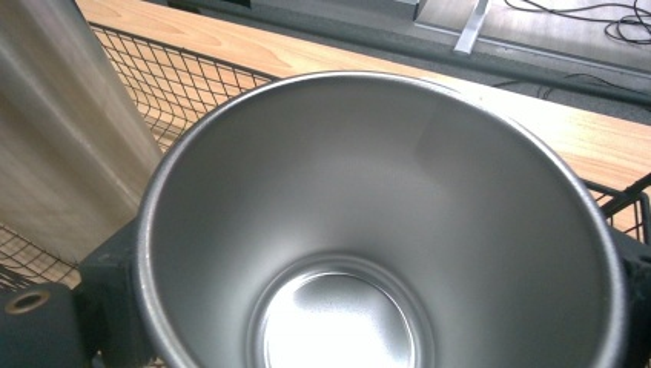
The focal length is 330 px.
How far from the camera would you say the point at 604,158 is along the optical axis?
9.82 inches

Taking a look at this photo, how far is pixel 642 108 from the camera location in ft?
3.988

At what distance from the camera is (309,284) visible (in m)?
0.128

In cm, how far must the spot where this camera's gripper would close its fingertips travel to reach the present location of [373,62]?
24.9

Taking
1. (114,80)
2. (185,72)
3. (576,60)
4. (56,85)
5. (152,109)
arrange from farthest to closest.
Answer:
(576,60) → (185,72) → (152,109) → (114,80) → (56,85)

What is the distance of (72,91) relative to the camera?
0.140m

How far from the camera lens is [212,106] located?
28.7 centimetres

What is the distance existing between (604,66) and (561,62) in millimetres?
164

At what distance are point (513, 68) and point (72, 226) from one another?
61.64 inches

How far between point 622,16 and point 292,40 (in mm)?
2012

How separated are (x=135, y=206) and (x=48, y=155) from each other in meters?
0.054

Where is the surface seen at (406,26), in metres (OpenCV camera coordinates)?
(0.370, -0.716, 1.516)

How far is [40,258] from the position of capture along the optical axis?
208mm

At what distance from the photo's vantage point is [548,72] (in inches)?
52.44

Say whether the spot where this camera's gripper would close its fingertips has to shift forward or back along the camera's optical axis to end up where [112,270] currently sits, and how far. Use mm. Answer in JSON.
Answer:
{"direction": "back", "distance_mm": 52}

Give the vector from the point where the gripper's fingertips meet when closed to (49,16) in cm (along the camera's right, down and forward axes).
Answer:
(-11.1, -6.9, 1.1)

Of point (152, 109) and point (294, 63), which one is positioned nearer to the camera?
point (152, 109)

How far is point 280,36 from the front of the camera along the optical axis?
35.4 cm

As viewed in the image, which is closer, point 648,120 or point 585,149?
point 585,149

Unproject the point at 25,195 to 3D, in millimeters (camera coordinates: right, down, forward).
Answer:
(-137, 5, 152)

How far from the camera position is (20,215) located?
16.1 cm

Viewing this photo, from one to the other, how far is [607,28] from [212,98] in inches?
77.42

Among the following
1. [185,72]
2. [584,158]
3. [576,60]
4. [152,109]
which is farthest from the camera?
[576,60]

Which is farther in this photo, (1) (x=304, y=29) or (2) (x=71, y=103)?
(1) (x=304, y=29)

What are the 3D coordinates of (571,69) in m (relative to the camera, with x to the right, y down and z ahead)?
(1.000, -0.462, 1.341)

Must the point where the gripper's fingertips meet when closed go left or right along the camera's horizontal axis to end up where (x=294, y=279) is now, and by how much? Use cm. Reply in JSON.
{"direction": "left", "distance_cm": 2.1}
